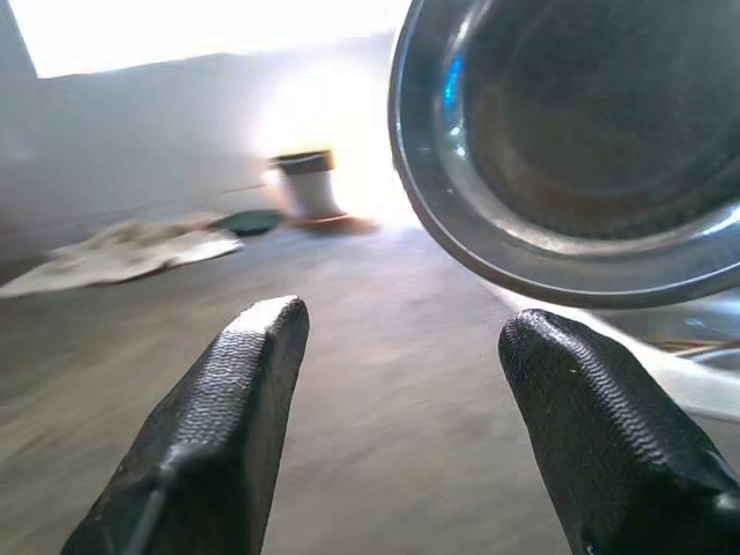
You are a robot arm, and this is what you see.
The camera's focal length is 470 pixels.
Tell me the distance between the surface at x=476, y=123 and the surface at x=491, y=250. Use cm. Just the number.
5.8

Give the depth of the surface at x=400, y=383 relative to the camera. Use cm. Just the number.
21.9

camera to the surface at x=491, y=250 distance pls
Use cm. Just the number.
18.4

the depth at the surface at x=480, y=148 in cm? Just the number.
20.1

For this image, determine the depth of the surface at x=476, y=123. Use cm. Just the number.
20.2

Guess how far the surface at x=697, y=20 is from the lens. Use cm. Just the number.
16.1

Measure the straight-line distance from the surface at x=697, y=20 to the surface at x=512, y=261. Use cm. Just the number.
10.2

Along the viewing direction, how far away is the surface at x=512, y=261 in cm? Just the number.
18.4

